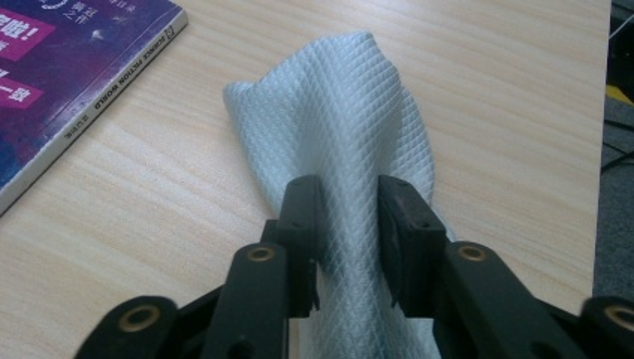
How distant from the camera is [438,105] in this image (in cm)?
15.8

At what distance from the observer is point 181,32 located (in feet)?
0.541

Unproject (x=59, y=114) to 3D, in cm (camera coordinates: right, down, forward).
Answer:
(-10.8, -2.7, 13.6)

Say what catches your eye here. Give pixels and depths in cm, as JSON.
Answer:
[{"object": "pale blue-white cloth", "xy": [337, 127], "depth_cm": 8.9}]

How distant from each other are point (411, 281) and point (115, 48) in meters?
0.164

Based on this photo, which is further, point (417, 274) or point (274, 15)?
point (274, 15)

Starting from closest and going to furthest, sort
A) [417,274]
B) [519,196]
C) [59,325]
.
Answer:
1. [417,274]
2. [59,325]
3. [519,196]

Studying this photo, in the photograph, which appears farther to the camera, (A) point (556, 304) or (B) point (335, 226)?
(A) point (556, 304)

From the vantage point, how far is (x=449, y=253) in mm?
66

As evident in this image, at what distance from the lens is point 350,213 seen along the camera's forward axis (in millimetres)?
86

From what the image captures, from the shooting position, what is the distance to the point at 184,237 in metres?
0.127

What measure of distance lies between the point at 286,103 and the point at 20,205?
0.113 meters

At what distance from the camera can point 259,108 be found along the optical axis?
0.112m

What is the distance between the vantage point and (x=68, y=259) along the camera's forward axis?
121mm

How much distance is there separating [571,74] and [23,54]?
10.58 inches

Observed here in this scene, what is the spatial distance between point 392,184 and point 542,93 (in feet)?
0.425

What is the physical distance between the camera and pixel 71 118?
0.444ft

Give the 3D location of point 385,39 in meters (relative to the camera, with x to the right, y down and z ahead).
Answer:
(0.036, -0.074, 0.172)
